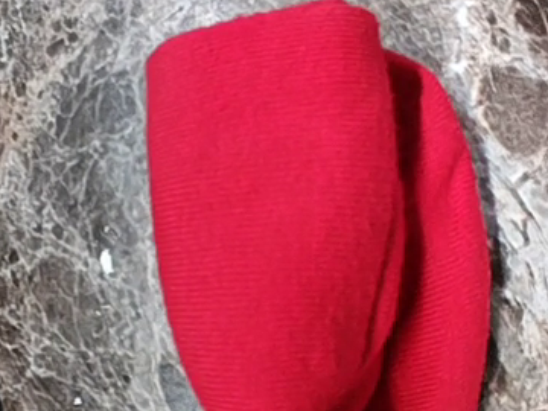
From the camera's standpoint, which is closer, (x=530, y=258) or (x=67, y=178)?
(x=530, y=258)

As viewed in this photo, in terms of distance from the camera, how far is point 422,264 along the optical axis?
0.257 ft

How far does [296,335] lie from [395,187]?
2.5 cm

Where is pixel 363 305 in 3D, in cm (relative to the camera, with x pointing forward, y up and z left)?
(6.8, -1.3, -1.2)

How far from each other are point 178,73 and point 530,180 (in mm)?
61

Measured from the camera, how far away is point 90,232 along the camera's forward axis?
0.109m

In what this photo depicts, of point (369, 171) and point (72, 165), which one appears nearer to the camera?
point (369, 171)

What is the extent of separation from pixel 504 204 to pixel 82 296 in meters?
0.088

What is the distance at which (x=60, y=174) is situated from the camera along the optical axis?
11.3cm

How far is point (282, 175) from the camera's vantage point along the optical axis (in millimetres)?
67

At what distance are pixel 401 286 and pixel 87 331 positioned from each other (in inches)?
2.74

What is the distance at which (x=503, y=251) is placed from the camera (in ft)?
0.280

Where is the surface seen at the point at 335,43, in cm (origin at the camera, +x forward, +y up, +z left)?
(6.8, 2.2, -0.8)

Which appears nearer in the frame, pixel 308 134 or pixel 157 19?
pixel 308 134

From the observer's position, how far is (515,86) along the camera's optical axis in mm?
86

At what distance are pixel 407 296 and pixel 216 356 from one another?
1.25 inches

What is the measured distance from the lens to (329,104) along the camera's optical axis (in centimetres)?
6.7

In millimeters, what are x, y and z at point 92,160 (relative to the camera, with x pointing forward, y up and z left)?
(110, 10, 40)

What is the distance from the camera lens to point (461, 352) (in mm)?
77

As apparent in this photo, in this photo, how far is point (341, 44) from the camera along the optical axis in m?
0.068

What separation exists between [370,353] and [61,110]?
3.45 inches
